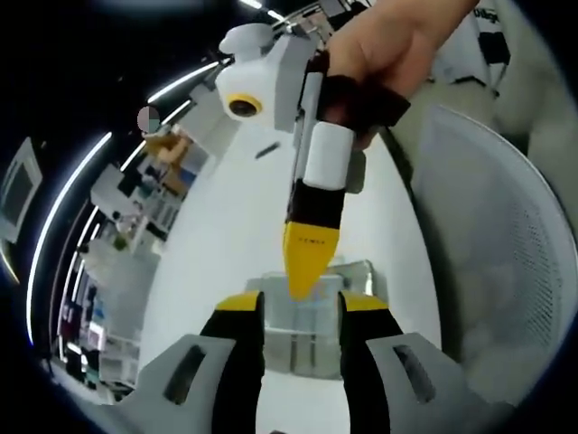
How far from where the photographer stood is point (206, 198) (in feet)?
2.89

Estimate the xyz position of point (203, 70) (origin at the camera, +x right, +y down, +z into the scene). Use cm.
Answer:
(-238.8, -357.4, 347.1)

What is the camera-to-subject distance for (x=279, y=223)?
45.1 cm

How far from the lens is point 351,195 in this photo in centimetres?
37.6

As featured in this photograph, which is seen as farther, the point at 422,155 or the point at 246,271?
the point at 246,271

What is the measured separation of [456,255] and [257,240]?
1.377 ft

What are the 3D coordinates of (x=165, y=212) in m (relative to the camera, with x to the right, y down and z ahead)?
(-2.023, 0.035, 2.449)

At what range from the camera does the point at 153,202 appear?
2362 mm

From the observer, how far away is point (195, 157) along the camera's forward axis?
4.512 ft

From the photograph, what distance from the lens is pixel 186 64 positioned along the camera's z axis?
9.992 ft

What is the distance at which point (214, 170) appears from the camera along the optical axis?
1.09m

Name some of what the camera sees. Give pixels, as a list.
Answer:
- box [312,316]

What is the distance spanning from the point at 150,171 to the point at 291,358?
4.64 meters

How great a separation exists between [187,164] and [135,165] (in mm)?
3245

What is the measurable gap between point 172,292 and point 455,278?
33.50 inches

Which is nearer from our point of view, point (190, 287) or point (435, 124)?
point (435, 124)

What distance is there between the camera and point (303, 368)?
203 millimetres

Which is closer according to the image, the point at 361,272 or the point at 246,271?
the point at 361,272
